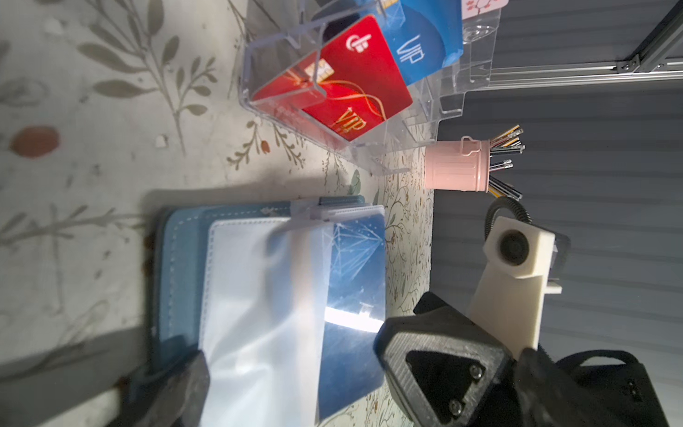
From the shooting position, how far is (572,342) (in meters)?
0.683

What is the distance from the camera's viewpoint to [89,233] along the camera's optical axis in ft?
0.254

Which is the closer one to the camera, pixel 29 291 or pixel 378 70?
pixel 29 291

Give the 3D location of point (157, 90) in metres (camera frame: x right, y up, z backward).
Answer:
(-0.051, 0.033, -0.089)

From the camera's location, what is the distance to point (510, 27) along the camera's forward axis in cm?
60.5

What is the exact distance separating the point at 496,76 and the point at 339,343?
816 mm

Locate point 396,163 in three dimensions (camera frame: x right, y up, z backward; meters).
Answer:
(0.066, 0.056, -0.364)

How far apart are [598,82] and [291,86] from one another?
889 mm

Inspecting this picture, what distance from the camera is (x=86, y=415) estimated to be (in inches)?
3.20

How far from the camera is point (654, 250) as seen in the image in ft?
2.077

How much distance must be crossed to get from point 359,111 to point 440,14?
57 mm

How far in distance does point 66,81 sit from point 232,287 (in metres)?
0.066

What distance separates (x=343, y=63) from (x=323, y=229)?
0.066m

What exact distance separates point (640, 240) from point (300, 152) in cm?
83.0

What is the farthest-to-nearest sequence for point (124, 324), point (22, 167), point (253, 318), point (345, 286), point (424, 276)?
point (424, 276) > point (345, 286) > point (253, 318) > point (124, 324) > point (22, 167)

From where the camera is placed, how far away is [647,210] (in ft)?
2.100

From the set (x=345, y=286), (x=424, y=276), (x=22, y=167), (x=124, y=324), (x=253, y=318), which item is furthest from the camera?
(x=424, y=276)

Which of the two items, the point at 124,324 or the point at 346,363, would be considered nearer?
the point at 124,324

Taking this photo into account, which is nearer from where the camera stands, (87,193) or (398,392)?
(87,193)

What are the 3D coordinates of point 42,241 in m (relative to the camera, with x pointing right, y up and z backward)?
(-0.062, -0.005, -0.070)

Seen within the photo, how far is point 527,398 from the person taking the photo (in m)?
0.090

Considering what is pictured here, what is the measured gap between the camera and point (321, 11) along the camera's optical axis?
108 mm

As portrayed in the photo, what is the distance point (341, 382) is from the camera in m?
0.173
